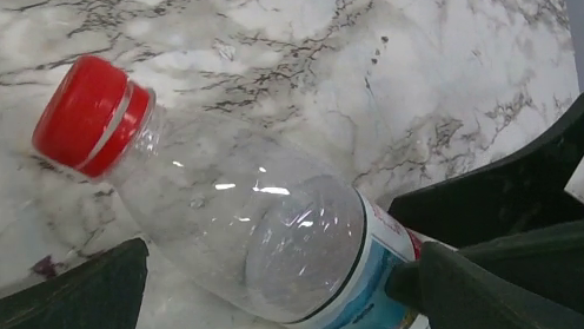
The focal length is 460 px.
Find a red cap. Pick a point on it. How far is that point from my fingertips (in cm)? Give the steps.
Where the fingertips would meet: at (281, 252), depth ≈ 14.9 cm
Red cap: at (80, 133), depth ≈ 11.8 cm
Forward = object depth − fingertip depth = 11.8 − 14.9 = -3.1 cm
Right of the fingertips ≈ -5.1 cm
Down from the fingertips ≈ -3.4 cm
Distance = √(forward² + right² + down²) = √((-3.1)² + (-5.1)² + (-3.4)²) = 6.9 cm
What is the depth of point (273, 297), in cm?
15.2
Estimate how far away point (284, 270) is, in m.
0.149
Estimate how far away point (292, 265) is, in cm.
14.9
